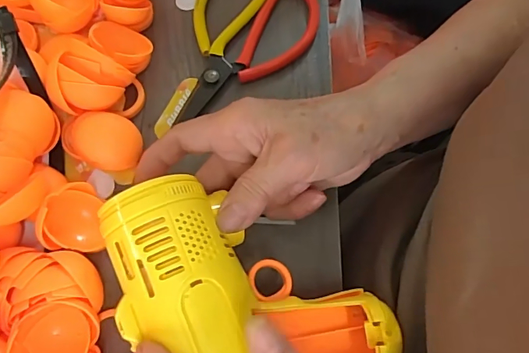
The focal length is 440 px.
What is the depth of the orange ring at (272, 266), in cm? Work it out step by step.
Edge pixels: (248, 280), (292, 280)
Actual span ≈ 2.4 cm
Span in the image = 292 − 248 = 44 px
Depth = focal length × actual span / span in the image = 440 × 2.4 / 44 = 24.0 cm
